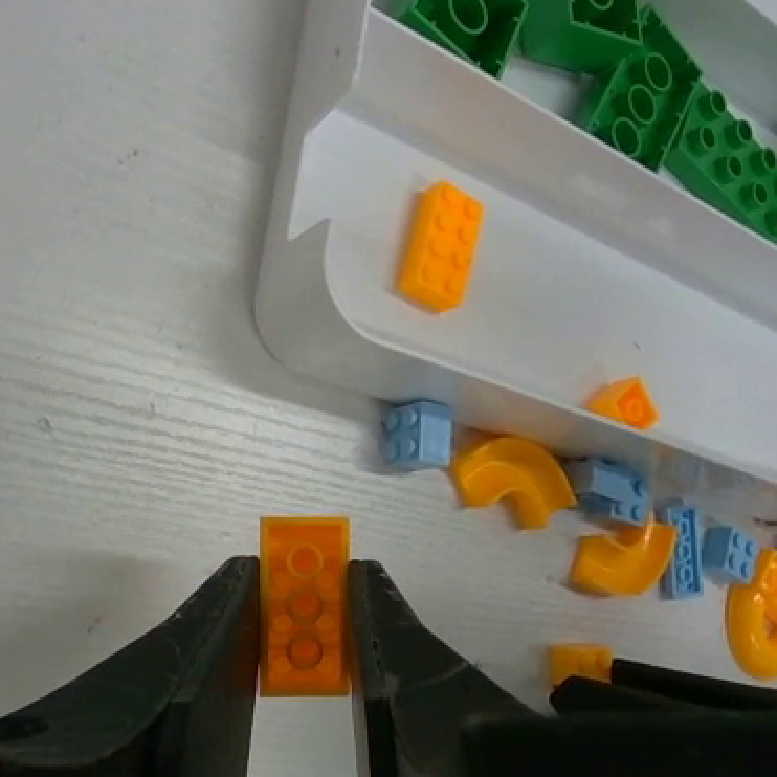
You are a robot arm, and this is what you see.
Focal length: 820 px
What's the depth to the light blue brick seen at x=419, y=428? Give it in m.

0.214 meters.

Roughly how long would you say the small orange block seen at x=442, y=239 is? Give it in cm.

3.4 centimeters.

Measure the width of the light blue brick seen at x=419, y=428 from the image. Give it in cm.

1.9 centimeters.

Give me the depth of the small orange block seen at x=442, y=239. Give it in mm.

224 millimeters.

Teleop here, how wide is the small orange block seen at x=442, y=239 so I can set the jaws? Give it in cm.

1.9 centimeters.

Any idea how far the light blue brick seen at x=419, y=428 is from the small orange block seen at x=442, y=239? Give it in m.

0.054 meters.

